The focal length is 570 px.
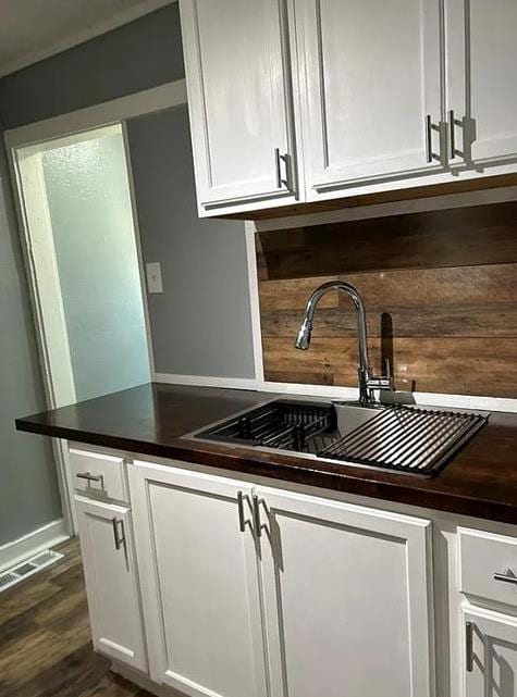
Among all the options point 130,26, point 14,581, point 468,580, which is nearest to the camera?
point 468,580

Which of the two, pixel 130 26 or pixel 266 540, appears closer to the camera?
pixel 266 540

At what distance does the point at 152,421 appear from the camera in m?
1.78

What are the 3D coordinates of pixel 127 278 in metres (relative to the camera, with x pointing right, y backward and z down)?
(-0.76, -3.33, -0.41)

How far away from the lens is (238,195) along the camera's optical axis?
161 centimetres

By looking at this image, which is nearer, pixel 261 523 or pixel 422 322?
pixel 261 523

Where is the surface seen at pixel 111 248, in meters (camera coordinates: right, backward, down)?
(-0.83, -3.23, -0.57)

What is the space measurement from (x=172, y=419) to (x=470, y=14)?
4.28 feet

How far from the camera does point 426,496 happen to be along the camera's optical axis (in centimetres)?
112

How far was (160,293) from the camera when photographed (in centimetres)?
230

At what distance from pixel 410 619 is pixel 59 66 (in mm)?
2439

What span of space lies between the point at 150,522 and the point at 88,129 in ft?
5.36

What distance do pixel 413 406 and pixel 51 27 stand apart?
6.44 feet

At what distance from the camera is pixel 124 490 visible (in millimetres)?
1723

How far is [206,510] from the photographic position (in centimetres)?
154

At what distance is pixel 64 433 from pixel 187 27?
1.25 meters

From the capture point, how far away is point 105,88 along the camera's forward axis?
2.29m

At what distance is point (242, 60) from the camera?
1524 millimetres

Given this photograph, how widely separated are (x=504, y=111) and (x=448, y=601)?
1033 mm

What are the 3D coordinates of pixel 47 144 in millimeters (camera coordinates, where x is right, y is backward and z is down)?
(-958, -2596, -929)

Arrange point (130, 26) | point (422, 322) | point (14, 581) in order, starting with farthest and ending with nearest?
point (14, 581), point (130, 26), point (422, 322)

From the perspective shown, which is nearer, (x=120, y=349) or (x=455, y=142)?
(x=455, y=142)

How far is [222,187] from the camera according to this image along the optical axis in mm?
1644
